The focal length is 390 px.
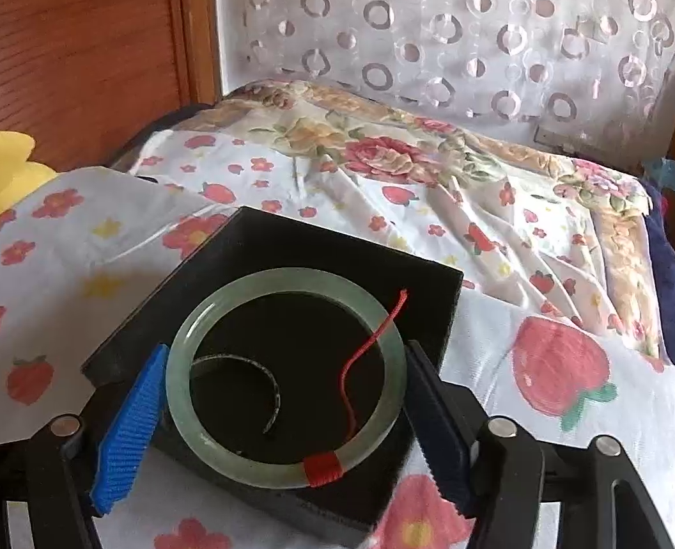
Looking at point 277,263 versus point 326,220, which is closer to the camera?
point 277,263

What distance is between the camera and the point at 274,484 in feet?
0.309

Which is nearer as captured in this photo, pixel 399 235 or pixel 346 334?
pixel 346 334

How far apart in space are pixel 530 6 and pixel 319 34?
1053 mm

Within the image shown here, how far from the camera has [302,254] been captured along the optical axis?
0.211m

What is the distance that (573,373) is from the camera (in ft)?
0.697

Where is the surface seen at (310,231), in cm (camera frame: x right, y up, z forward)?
(-1.4, 2.2, 20.4)

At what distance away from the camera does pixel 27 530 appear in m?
0.114

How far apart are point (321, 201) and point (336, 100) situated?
0.550m

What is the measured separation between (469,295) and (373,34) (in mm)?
1802

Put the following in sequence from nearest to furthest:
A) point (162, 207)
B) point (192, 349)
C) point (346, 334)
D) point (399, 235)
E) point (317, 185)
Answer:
point (192, 349), point (346, 334), point (162, 207), point (399, 235), point (317, 185)

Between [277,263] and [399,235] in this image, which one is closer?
[277,263]

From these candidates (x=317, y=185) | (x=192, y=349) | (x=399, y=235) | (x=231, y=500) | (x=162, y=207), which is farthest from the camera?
(x=317, y=185)

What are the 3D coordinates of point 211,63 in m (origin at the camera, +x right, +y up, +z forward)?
(-0.669, 1.171, 1.875)

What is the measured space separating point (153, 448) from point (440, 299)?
0.156 meters

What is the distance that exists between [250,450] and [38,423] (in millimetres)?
121

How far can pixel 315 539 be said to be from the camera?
143mm

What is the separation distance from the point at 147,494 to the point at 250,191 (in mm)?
715

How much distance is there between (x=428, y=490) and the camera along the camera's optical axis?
0.534ft

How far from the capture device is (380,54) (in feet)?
5.565

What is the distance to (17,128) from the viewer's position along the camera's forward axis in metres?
0.598

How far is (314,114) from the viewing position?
1.082 meters

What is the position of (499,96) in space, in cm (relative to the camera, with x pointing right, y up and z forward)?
(80.1, 82.0, 163.5)
